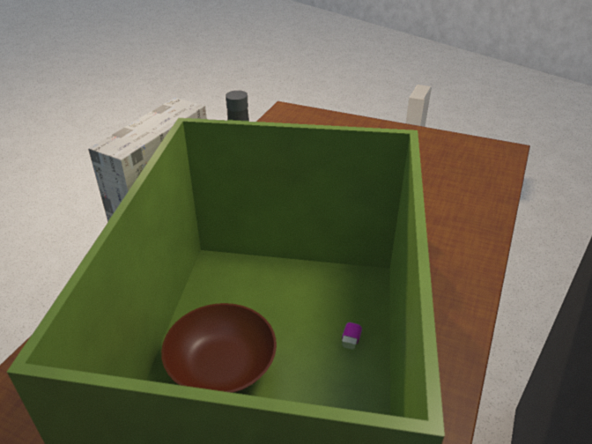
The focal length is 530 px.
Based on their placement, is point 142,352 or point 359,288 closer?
point 142,352

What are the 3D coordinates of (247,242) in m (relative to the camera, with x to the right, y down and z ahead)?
(-0.072, 0.031, 0.784)

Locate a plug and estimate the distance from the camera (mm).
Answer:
[351,335], 659 mm

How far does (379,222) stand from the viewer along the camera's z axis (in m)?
0.729

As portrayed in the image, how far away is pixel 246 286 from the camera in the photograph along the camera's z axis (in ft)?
2.441

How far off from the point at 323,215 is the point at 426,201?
0.840ft

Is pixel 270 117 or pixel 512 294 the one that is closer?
pixel 270 117

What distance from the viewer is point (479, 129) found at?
9.126ft

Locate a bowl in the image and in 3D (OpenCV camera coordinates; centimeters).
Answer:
(219, 348), at (-9.3, 15.5, 64.8)

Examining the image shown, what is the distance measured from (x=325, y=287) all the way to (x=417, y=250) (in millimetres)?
282

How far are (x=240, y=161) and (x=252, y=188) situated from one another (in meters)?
0.043

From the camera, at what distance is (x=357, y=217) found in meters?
0.729

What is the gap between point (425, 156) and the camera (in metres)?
1.030

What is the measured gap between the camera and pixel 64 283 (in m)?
1.878

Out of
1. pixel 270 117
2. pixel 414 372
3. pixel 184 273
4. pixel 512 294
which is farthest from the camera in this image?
pixel 512 294

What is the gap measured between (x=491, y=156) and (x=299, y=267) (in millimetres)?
480

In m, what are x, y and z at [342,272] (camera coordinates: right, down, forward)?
(0.066, 0.072, 0.769)

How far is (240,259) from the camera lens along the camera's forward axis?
2.590 ft

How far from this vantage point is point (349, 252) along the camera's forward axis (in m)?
0.768
